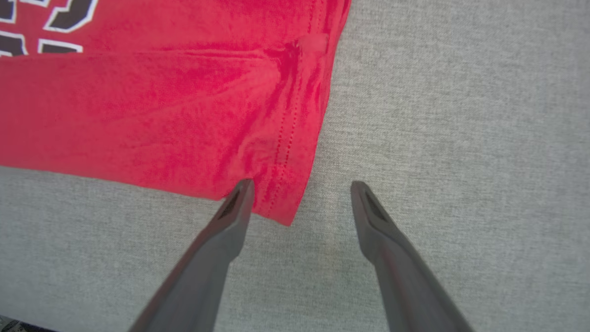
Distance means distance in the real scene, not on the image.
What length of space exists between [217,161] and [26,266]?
154mm

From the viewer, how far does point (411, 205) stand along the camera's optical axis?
131mm

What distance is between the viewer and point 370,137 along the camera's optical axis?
13.1cm

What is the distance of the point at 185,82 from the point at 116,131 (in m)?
0.047

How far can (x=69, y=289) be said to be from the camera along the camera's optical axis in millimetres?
148

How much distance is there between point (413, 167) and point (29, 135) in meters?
0.220

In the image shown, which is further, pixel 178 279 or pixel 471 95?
pixel 471 95

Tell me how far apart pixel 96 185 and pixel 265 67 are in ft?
0.397

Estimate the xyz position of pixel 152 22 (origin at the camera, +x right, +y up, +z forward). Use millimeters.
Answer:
(-80, 80, 131)

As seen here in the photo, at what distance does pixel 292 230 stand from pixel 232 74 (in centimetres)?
9.1

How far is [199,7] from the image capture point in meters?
0.130

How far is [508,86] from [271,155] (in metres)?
0.133

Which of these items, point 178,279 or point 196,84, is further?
point 196,84

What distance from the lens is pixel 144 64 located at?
13.1 cm

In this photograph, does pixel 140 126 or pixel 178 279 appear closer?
pixel 178 279

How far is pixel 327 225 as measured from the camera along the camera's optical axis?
13.4 centimetres

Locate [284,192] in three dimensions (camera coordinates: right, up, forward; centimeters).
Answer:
(-0.6, -1.4, 12.7)

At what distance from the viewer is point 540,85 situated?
128mm

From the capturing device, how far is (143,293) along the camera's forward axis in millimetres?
144

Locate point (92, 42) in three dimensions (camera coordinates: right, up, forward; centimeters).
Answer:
(-11.6, 7.1, 13.3)

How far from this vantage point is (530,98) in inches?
5.05
